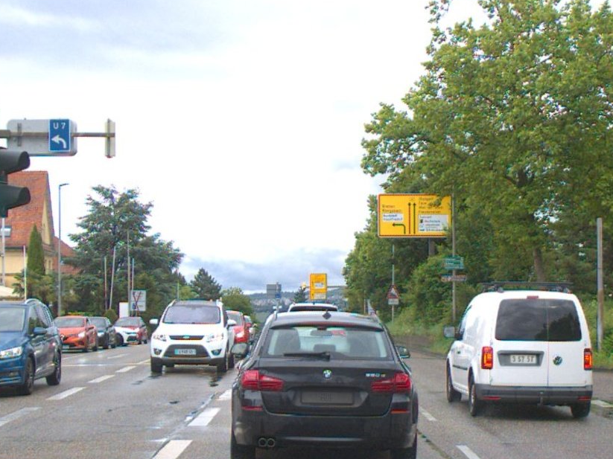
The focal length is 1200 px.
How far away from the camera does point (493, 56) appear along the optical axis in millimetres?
44200

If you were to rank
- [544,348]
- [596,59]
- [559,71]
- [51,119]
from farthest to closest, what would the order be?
1. [596,59]
2. [559,71]
3. [51,119]
4. [544,348]

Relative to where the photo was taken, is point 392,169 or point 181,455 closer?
point 181,455

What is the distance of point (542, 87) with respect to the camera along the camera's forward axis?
129 ft

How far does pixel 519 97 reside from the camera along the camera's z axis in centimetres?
4291

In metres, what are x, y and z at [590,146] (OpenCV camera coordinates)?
(9.59, -2.65, 40.58)

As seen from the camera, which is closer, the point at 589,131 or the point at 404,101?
the point at 589,131

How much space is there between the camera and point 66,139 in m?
29.3

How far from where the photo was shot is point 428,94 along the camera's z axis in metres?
43.1

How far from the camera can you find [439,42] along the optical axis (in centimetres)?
4477

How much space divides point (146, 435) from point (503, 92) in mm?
29692

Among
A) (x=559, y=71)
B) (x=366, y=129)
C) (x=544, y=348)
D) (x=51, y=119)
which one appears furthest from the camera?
(x=366, y=129)

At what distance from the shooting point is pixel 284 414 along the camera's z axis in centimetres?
1067

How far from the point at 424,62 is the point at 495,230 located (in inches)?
457

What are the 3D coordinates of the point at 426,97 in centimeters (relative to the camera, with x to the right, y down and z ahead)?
(413, -434, 4162)

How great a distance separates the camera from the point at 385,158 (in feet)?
152

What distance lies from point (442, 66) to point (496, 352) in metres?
27.2

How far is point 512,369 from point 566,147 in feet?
83.0

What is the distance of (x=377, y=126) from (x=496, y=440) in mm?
33103

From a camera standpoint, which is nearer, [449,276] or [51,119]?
[51,119]

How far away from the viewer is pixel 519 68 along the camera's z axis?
40.6 meters

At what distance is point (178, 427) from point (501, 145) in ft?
99.7

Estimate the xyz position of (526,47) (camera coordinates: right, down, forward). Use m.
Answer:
(7.56, -5.94, 41.49)
